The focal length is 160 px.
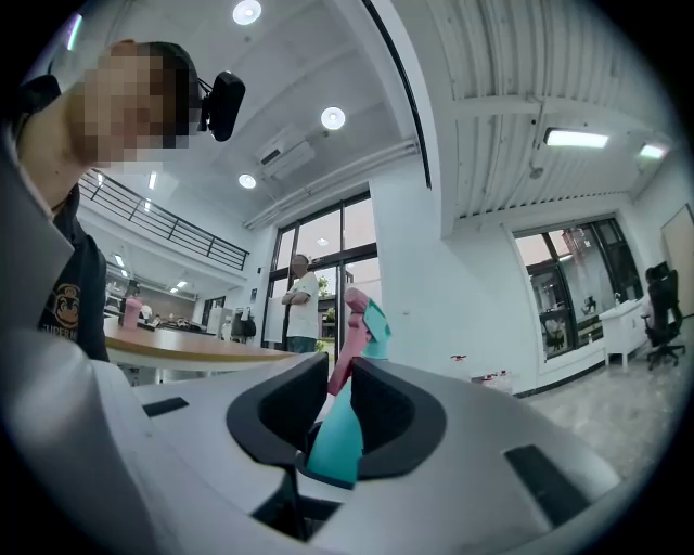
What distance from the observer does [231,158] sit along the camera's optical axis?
3.146 meters

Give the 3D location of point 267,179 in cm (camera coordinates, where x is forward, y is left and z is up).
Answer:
(385.0, 205.5, 262.4)

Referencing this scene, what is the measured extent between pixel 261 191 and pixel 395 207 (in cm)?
376.7

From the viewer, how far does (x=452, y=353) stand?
1796mm

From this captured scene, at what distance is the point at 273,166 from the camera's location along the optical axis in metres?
3.419

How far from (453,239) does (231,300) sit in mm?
5853

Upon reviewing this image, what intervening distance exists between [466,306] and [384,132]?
3.752 m

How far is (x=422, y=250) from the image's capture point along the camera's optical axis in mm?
2397

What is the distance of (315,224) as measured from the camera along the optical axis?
4.203 metres

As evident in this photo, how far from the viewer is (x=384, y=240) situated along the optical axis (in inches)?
109.98

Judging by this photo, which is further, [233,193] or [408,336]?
[233,193]

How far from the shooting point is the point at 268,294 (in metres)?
4.149

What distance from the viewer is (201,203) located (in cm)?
368.1

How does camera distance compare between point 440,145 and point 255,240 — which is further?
point 255,240

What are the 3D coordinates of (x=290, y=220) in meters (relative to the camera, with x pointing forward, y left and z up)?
(4.511, 1.539, 1.610)

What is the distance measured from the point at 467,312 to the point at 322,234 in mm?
3368

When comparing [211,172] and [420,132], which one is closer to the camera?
[420,132]

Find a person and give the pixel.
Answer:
[301, 304]
